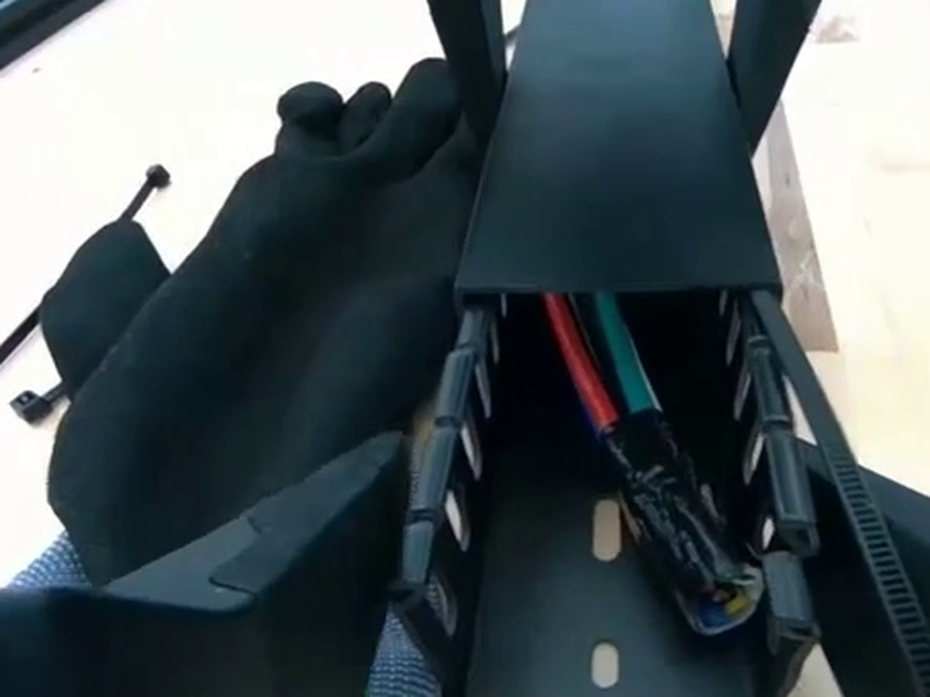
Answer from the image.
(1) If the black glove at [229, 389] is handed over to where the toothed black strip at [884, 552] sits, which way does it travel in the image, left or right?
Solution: right
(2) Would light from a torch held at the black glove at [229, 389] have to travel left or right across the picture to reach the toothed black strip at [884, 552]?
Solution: right
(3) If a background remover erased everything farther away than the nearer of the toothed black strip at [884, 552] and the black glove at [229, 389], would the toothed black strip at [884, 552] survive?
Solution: yes
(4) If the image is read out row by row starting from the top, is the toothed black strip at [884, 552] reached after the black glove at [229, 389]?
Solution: yes
